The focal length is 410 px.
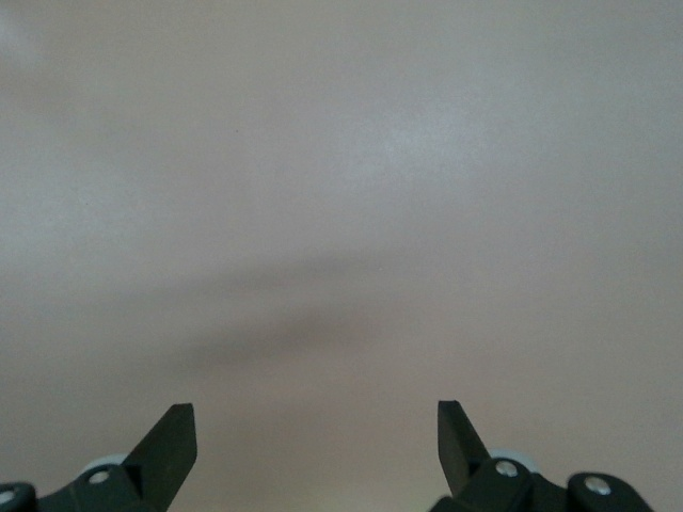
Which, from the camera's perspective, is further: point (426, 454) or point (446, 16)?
point (426, 454)

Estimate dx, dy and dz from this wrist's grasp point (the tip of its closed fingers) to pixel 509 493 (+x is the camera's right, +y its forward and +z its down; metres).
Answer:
(0.049, -0.069, -0.005)

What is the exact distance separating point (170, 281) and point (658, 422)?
0.77 metres

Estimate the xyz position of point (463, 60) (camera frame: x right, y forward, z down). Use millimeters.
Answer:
(161, 552, -266)

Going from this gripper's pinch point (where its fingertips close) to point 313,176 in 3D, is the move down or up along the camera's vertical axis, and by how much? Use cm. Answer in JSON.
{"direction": "up", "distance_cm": 17.4}

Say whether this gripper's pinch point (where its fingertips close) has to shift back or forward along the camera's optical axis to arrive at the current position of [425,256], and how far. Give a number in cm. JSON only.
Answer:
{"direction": "forward", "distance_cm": 43.1}

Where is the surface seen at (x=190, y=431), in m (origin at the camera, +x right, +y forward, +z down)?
(-0.055, 0.148, 0.063)

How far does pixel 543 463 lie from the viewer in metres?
0.64

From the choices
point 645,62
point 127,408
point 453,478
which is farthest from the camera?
point 127,408

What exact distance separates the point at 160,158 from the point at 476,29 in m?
0.47

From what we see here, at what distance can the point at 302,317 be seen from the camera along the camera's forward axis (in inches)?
24.22

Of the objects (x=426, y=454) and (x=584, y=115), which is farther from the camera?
(x=426, y=454)

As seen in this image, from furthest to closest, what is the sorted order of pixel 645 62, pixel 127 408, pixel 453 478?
pixel 127 408
pixel 645 62
pixel 453 478

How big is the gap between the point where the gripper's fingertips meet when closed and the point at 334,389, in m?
0.49

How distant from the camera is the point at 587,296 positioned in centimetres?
59.5

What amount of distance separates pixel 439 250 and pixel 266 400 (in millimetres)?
348

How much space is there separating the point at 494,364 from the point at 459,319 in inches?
3.49

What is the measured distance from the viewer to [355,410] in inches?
24.98

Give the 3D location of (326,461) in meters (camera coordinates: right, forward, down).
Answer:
(-0.029, 0.649, 0.322)

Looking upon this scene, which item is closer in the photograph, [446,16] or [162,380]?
[446,16]

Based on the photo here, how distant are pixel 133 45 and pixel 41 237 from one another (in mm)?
312

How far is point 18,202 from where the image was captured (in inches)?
23.70

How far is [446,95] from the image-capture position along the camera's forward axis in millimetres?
560

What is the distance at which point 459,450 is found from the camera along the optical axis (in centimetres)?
11.9

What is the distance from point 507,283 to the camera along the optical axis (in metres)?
0.60

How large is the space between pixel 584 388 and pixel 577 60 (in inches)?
18.48

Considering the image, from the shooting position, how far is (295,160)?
581 millimetres
